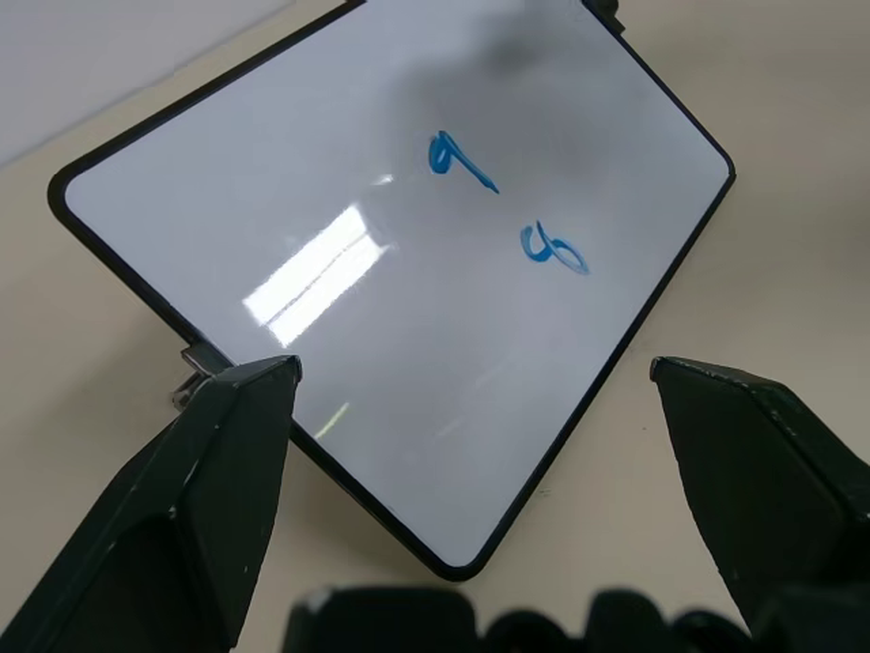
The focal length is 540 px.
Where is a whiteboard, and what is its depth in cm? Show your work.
Position in the image: (442, 203)
Opposite edges: (263, 56), (602, 378)
Apparent size = √((602 - 263)² + (378 - 56)²) = 468 px
Actual size ≈ 18.2 cm
Distance from the camera = focal length · actual size / apparent size = 540 · 18.2 / 468 = 21.0 cm
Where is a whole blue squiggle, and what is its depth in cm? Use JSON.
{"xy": [553, 245], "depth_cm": 22.5}
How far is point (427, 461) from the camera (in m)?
0.183
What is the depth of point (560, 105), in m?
0.247
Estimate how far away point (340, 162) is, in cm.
19.9
